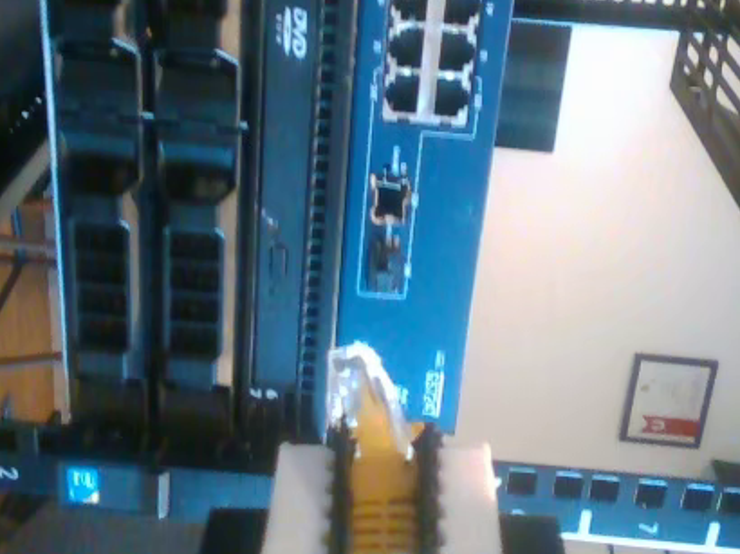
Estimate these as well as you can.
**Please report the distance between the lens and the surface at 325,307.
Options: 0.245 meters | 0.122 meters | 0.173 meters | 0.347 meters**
0.347 meters

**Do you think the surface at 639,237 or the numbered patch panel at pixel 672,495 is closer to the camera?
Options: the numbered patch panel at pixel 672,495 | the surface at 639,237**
the numbered patch panel at pixel 672,495

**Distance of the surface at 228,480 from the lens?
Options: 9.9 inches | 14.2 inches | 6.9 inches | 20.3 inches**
14.2 inches

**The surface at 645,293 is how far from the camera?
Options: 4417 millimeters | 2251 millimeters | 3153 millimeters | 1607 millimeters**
3153 millimeters

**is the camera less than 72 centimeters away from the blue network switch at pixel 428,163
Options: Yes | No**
Yes

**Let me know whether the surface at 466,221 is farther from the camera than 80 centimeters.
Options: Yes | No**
No

